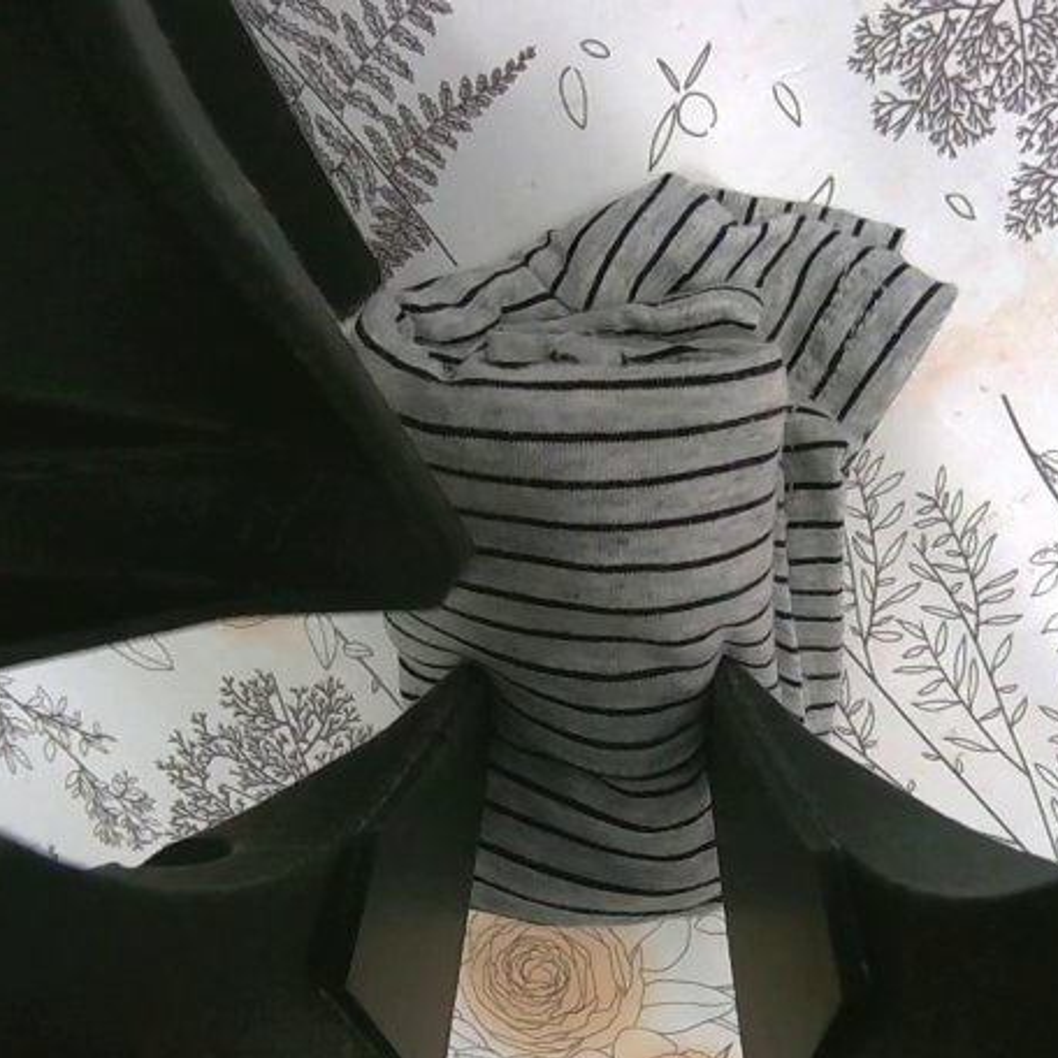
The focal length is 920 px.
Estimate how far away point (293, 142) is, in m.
0.139
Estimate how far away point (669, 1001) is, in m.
0.187
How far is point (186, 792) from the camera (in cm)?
19.3
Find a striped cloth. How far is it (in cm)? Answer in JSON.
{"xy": [639, 400], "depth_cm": 11.6}
